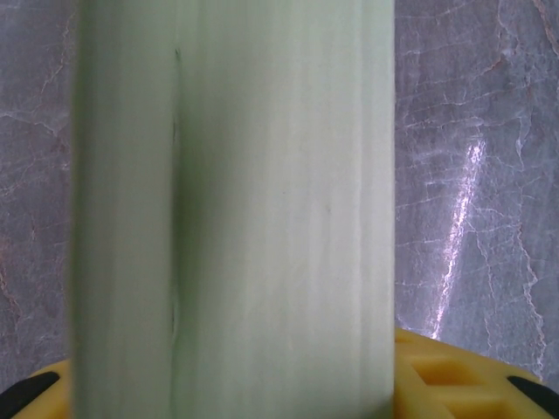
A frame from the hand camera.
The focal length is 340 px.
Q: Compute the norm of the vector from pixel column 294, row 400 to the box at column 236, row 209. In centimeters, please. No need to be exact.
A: It comes to 3cm.
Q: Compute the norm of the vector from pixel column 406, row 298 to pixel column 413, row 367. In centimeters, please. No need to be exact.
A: It comes to 9cm.
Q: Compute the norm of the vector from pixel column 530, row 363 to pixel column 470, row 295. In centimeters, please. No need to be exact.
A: It comes to 4cm.
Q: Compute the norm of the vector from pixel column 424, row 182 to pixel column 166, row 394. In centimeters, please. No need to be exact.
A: It comes to 14cm.
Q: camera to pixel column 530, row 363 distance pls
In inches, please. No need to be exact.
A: 6in from the camera.
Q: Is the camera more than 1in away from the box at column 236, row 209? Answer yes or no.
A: Yes.
